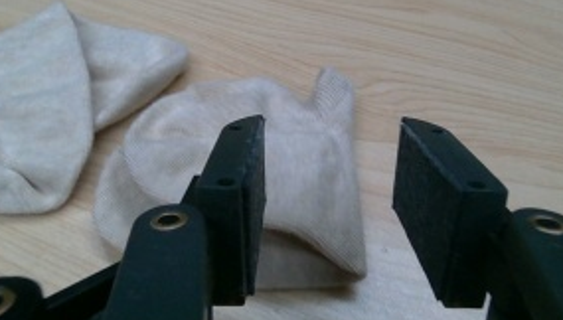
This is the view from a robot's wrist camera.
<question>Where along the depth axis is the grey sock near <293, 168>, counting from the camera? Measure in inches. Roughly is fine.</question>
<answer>6 in, roughly.</answer>
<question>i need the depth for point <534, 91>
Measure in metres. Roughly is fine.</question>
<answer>That's 0.21 m.</answer>
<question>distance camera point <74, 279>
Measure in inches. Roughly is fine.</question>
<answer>Close to 6 in.</answer>
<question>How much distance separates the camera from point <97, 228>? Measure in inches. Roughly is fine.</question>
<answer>Close to 6 in.</answer>
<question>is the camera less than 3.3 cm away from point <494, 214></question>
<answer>No.</answer>
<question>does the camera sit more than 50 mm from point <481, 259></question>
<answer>Yes.</answer>
